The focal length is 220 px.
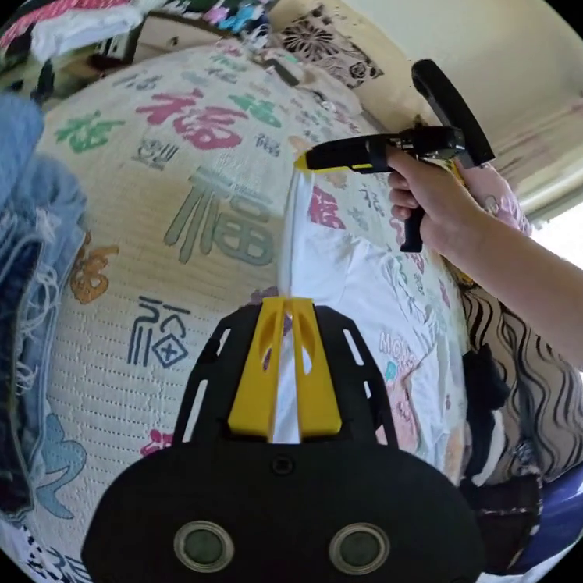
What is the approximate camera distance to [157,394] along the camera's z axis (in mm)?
163

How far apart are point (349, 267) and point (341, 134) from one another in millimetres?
671

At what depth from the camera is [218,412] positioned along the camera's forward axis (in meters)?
0.062

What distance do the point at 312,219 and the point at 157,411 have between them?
1.184 feet

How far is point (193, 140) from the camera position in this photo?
11.37 inches

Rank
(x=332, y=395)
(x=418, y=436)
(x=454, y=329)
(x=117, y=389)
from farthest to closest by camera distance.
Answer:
(x=454, y=329) → (x=418, y=436) → (x=117, y=389) → (x=332, y=395)

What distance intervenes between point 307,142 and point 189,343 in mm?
579

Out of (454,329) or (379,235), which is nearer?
(379,235)

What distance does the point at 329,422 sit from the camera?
6.0 centimetres

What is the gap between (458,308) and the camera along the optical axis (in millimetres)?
877

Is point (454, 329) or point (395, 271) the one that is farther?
point (454, 329)

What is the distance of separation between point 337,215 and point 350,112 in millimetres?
963

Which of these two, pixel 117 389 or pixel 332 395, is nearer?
pixel 332 395

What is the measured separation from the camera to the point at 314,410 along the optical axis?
64mm

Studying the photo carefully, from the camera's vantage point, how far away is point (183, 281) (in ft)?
0.697

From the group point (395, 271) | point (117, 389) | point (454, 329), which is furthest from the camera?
point (454, 329)

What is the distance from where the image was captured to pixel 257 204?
0.315 meters

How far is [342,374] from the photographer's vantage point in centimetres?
7.6

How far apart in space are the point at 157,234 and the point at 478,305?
133.6cm

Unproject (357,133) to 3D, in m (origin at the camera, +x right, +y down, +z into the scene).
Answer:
(0.314, -0.751, 0.859)

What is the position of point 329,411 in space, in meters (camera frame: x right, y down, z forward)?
(0.012, 0.039, 0.064)

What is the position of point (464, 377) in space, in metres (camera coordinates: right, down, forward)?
(0.697, 0.341, 0.673)

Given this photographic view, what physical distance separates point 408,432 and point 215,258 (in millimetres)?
445
